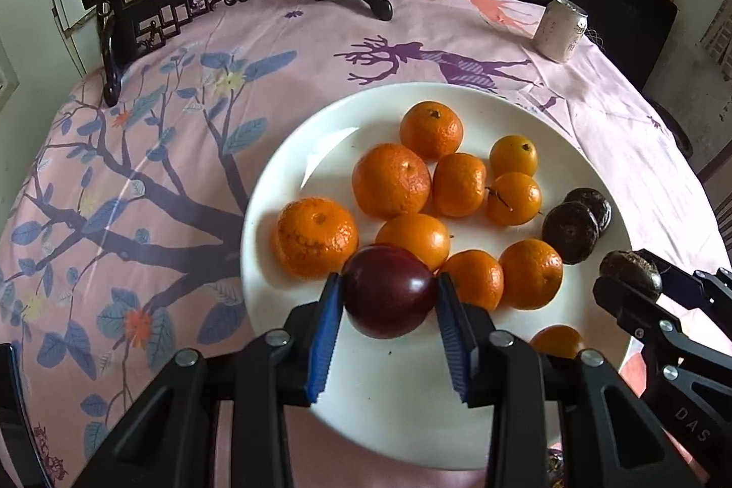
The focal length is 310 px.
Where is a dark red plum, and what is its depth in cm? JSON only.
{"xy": [388, 292], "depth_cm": 10.7}
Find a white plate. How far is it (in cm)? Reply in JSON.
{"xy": [297, 164], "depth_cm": 18.4}
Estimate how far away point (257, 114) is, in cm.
24.1
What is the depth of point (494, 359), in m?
0.07
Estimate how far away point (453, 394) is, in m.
0.14
